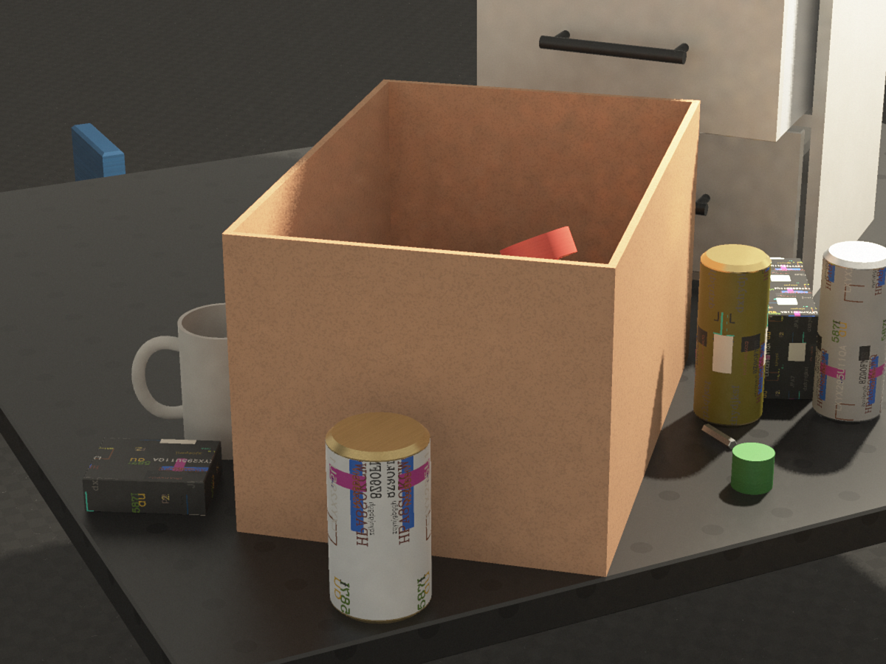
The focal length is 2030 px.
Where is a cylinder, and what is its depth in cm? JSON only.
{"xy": [752, 468], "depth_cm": 145.2}
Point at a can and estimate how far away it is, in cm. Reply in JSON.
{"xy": [851, 333], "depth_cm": 153.4}
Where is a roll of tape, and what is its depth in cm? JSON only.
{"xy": [544, 246], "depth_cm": 142.4}
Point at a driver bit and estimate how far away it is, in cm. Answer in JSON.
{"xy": [718, 436], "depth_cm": 153.5}
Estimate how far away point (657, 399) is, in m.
1.52
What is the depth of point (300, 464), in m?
1.38
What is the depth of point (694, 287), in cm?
183.4
